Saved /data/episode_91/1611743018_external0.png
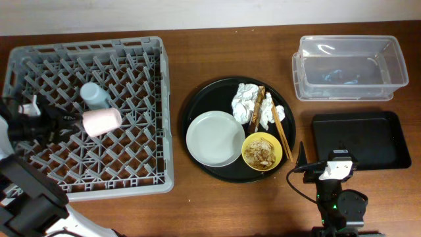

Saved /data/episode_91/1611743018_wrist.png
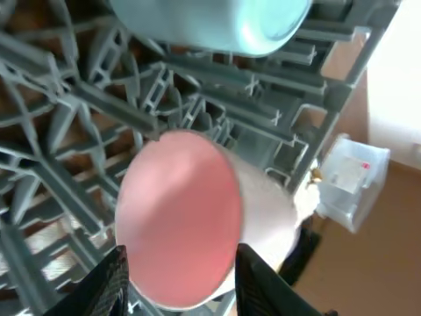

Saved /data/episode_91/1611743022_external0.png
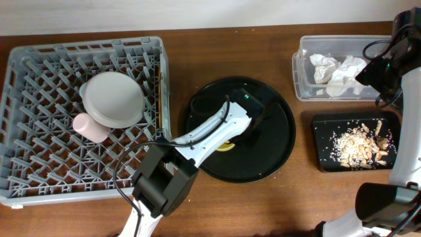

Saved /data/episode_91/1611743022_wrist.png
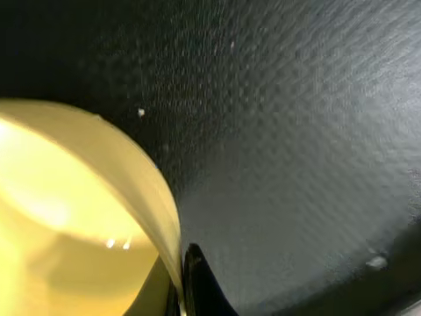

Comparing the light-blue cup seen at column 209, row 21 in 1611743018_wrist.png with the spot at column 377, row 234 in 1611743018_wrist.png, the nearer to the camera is the light-blue cup seen at column 209, row 21 in 1611743018_wrist.png.
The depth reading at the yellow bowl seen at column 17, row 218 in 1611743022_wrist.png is thirteen centimetres.
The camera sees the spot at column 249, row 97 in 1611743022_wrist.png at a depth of twelve centimetres.
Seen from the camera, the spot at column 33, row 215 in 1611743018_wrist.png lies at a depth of eighteen centimetres.
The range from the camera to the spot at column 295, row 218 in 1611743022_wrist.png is fifteen centimetres.
